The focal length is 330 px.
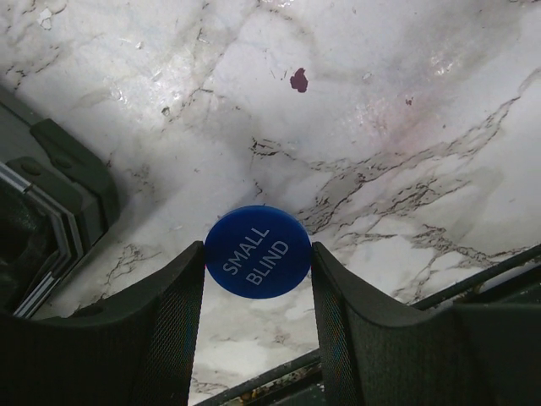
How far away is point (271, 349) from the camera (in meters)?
0.205

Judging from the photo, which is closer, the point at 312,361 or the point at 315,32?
the point at 315,32

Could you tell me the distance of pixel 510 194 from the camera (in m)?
0.165

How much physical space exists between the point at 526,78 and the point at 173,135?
0.159 m

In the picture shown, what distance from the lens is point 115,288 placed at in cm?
18.6

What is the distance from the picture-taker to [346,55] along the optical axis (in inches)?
5.49

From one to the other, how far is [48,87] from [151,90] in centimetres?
4.5

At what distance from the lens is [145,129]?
0.496 feet

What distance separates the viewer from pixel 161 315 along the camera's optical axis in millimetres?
83

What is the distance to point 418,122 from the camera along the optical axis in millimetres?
151

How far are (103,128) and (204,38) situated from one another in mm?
62

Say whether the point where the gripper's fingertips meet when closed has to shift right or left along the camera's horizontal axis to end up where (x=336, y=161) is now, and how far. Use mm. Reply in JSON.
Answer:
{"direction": "right", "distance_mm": 37}

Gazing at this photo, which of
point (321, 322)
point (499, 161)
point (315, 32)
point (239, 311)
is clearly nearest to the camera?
point (321, 322)

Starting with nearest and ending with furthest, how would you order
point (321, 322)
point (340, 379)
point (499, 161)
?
point (340, 379), point (321, 322), point (499, 161)

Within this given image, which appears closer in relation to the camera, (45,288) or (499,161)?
(45,288)

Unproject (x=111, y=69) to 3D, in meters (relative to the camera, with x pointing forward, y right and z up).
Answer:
(0.141, -0.070, 0.059)

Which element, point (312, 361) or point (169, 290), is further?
point (312, 361)

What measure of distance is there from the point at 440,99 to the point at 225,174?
10.4cm

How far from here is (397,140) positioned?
15.4cm

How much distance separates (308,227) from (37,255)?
0.120 meters

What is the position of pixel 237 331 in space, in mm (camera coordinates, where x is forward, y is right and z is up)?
(199, -21, -75)

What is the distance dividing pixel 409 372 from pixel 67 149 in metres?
0.142

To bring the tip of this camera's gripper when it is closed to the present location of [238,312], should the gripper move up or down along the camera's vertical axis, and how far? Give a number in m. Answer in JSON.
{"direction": "down", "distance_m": 0.043}

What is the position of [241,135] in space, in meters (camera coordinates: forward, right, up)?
(0.152, -0.015, 0.033)

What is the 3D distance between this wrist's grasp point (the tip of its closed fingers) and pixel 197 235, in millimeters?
41

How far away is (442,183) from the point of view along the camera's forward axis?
0.533ft

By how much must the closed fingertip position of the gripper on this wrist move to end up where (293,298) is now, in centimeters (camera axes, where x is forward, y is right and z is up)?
(4.1, 1.8, -3.3)
